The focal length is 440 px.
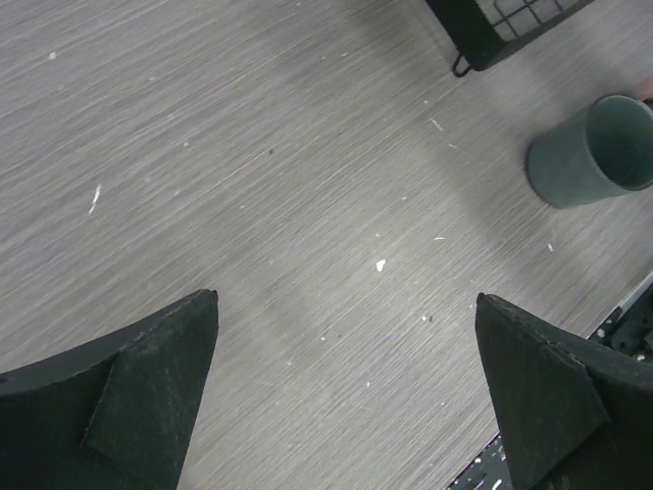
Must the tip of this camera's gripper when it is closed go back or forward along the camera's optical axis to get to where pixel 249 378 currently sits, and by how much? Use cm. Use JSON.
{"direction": "forward", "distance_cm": 20.8}

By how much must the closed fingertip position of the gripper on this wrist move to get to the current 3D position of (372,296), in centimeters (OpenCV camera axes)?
(3.5, 2.7, 23.9)

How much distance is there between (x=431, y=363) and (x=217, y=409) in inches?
7.28

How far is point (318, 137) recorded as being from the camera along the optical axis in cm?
40.1

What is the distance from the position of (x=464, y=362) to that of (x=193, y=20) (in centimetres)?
39.1

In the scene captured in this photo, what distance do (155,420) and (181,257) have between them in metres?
0.269

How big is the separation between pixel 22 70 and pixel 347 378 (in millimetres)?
359

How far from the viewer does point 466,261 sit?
41.2 centimetres

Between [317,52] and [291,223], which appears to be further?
[317,52]

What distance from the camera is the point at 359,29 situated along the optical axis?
42.7 cm

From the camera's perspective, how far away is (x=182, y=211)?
1.205ft

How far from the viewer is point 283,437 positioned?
14.01 inches

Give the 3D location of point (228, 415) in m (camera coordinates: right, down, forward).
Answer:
(-0.077, 0.135, 0.350)

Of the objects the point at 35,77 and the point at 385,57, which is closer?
the point at 35,77

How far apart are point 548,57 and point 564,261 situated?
227mm

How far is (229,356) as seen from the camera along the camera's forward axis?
357 millimetres

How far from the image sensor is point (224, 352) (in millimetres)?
357

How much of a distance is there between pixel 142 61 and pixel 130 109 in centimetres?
4.4

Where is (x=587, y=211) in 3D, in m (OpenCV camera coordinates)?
(0.278, -0.035, 0.451)

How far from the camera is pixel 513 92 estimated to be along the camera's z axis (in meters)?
0.454

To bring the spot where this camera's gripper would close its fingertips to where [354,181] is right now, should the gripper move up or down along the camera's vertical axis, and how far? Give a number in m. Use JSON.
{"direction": "up", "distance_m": 0.077}

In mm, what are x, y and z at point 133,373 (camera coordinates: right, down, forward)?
(-41, 27, 95)

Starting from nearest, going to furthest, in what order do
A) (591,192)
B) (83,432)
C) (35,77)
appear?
(83,432) → (35,77) → (591,192)

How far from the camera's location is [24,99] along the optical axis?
0.357 metres

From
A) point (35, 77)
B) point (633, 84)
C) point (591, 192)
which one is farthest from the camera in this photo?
point (633, 84)

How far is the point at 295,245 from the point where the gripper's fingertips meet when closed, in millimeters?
235
